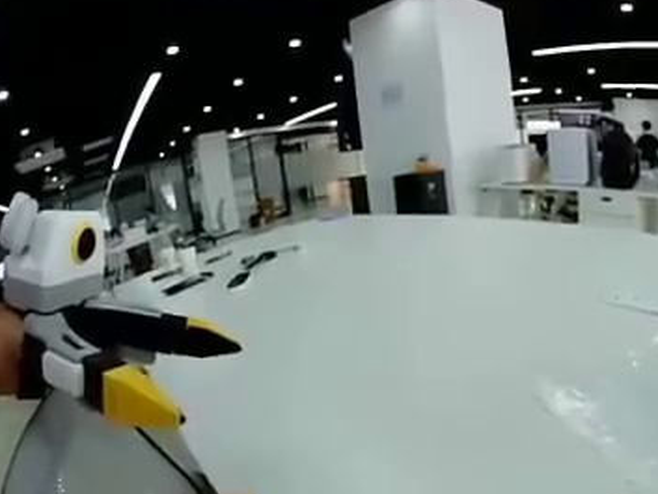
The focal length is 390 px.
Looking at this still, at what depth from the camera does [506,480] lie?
0.239 metres

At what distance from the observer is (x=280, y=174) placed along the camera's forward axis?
6.834m

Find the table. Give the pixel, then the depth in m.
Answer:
[446, 323], 0.542 m

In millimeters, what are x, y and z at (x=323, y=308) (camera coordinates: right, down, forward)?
(-11, 110, 705)

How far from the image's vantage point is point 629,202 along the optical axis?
6.276ft

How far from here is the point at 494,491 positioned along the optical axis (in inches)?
9.11

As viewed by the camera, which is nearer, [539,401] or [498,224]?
[539,401]

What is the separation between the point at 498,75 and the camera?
10.410 feet

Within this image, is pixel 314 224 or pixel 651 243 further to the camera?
pixel 314 224

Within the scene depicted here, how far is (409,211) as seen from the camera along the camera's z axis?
10.104ft

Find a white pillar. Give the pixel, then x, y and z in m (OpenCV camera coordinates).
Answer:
[427,109], at (0.736, -1.141, 2.998)

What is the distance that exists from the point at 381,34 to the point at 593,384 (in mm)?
3613

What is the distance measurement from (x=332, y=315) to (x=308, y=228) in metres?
1.151

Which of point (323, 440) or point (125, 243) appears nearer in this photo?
point (323, 440)

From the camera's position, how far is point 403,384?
0.409m

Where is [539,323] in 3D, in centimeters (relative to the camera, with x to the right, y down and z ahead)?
(28.8, 10.1, 47.9)

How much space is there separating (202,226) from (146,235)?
150.0cm

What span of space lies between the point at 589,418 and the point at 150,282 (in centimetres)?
143.2

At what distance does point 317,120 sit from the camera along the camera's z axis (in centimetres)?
659.6
